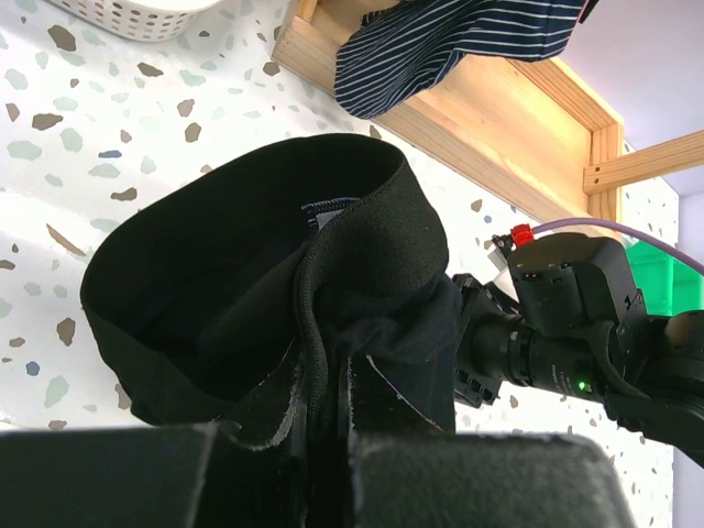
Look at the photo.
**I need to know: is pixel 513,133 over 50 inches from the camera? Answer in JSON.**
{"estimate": false}

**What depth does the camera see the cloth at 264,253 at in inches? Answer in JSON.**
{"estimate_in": 5.8}

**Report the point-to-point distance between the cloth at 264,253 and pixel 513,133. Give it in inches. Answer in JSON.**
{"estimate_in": 22.6}

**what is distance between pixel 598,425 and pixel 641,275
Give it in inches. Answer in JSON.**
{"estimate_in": 10.3}

